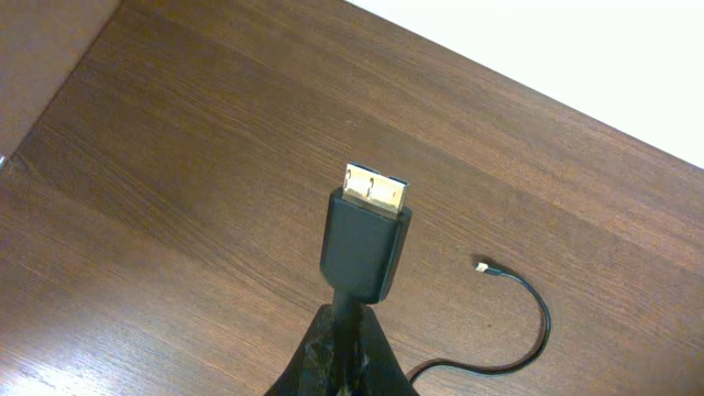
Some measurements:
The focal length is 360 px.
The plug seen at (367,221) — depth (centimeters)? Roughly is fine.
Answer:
8 cm.
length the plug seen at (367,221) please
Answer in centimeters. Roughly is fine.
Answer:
Approximately 3 cm.
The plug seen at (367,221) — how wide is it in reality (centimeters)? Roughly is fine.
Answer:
It's about 2 cm across.
